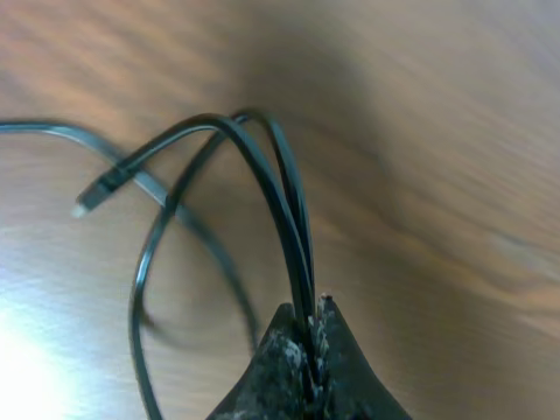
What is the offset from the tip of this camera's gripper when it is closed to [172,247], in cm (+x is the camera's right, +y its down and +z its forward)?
(-5.5, -1.7, 8.4)

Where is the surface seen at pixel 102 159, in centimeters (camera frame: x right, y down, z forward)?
(-7.8, -2.2, 17.0)

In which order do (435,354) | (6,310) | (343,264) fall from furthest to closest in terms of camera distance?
(435,354), (343,264), (6,310)

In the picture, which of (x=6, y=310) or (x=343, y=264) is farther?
(x=343, y=264)

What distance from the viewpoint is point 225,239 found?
18.9cm

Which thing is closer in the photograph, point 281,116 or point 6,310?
point 6,310

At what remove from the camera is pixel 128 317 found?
17.1 cm

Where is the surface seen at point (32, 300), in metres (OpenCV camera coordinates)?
(-0.100, 0.037, 0.158)

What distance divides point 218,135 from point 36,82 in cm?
7.8

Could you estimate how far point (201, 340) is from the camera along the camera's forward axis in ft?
0.60

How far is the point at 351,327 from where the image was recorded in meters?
0.21

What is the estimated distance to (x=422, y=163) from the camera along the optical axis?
0.24 meters

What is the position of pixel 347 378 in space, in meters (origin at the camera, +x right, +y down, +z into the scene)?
(0.011, 0.027, 0.061)

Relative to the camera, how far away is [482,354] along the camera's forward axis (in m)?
0.25

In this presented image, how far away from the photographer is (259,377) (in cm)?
6.2

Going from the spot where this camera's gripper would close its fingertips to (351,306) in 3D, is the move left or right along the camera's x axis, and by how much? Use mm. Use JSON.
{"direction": "right", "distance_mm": 36}

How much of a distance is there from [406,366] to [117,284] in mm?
170

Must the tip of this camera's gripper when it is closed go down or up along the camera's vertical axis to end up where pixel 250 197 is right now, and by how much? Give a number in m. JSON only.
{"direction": "up", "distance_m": 0.041}

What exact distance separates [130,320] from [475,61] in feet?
0.90

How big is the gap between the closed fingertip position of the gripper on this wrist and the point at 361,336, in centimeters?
13.2

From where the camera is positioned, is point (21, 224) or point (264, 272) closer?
point (21, 224)

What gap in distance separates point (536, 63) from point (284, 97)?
0.736 ft

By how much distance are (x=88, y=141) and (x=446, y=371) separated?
24.2 cm

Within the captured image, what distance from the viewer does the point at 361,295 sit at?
216 mm

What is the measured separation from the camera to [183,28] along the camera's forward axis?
0.19 metres

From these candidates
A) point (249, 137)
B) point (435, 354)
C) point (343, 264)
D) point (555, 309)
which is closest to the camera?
point (249, 137)

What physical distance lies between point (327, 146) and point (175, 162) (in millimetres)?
83
